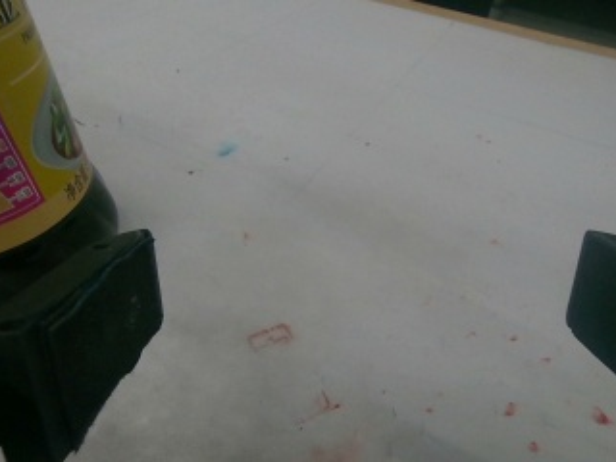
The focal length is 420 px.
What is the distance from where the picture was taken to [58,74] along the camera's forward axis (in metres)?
0.25

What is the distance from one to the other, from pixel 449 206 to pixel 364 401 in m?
0.10

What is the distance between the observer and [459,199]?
0.621ft

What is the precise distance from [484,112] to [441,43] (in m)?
0.11

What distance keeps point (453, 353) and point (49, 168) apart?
0.13 meters

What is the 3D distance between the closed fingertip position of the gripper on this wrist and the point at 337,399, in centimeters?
4.3

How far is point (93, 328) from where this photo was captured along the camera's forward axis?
0.218 ft

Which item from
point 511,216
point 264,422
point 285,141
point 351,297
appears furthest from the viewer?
point 285,141

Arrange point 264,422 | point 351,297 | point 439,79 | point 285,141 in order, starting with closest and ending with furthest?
1. point 264,422
2. point 351,297
3. point 285,141
4. point 439,79

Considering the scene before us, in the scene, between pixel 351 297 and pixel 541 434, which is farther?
pixel 351 297

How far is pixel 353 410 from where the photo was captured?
0.12 meters

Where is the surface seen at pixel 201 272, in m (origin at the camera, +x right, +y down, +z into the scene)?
(-0.038, 0.015, 0.151)

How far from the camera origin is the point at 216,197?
180 millimetres

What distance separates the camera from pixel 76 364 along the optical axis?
6.2 cm

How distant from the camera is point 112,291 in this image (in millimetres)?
72

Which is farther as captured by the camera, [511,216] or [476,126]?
[476,126]

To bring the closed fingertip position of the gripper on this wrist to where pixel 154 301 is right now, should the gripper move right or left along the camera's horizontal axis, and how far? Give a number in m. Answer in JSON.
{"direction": "left", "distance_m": 0.045}

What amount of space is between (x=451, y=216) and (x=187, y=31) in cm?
24.3

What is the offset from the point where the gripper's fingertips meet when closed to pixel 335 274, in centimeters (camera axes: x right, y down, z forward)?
(-0.4, 0.9, 4.2)

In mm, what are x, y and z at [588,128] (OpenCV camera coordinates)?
(173, -64, 248)

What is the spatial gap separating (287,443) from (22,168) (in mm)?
96

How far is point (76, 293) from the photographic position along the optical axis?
0.210 ft

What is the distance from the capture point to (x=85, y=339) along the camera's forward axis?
0.212ft

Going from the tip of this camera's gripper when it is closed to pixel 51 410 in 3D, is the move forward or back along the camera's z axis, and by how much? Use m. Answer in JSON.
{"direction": "back", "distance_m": 0.054}

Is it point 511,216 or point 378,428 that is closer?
point 378,428

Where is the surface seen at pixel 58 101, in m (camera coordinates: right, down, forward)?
(-0.066, -0.034, 0.113)

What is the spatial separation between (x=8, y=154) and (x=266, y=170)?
0.357ft
